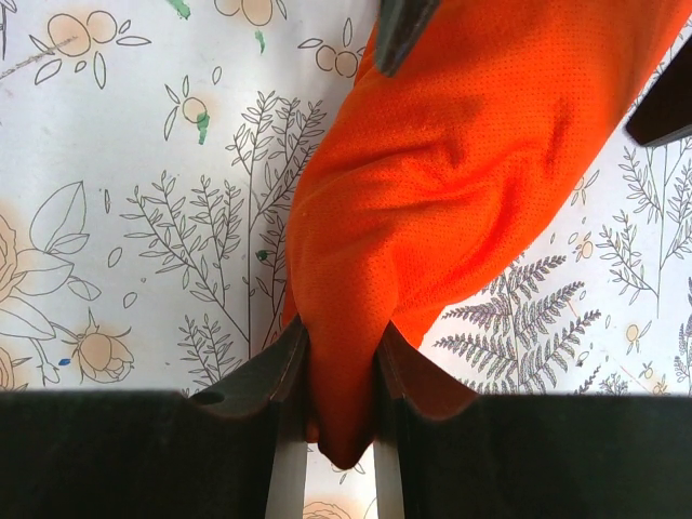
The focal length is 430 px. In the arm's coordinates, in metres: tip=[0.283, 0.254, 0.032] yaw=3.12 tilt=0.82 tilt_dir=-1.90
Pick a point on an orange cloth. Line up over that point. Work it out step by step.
Orange cloth: pixel (448, 161)
Going straight down, the gripper lands at: (326, 307)
Gap right in the image ≈ 0.024 m
Gap up in the image ≈ 0.052 m
Image right, in the arm's axes = (cos(yaw), sin(yaw)) = (cos(3.12), sin(3.12)) = (-1.000, 0.022)
Image up, in the arm's axes = (-sin(yaw), cos(yaw)) = (-0.022, -1.000)
Move = gap right * image right + gap up * image up = 0.024 * (-1.000, 0.022) + 0.052 * (-0.022, -1.000) = (-0.025, -0.051) m
New position = tip + move = (0.283, 0.254) + (-0.025, -0.051) = (0.258, 0.203) m
Distance to move = sqrt((-0.025)^2 + (-0.051)^2) = 0.057 m
Lined up already (within 0.02 m)? 0.057 >= 0.02, so no
